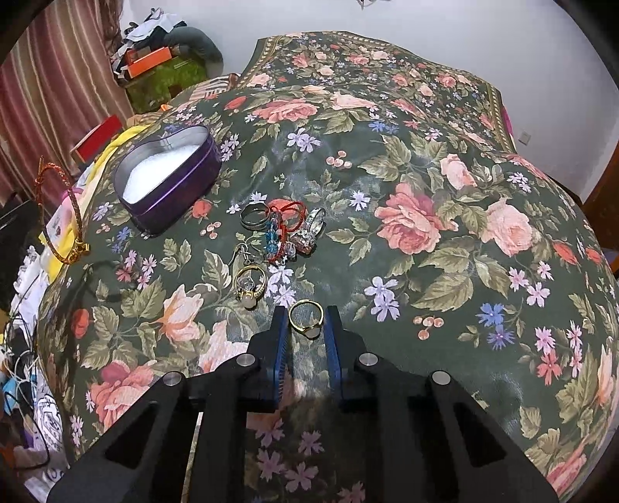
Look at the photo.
In this picture, how far from the camera is the spot at 374,256 (millimetres)? -> 140
In this picture, how far from the camera is the spot at 181,69 (millimetres)? -> 1048
In this picture, how far from the camera is the spot at 341,418 (millimetres)? -> 88
In this picture, how far from the camera is the spot at 202,212 (millimetres)? -> 170
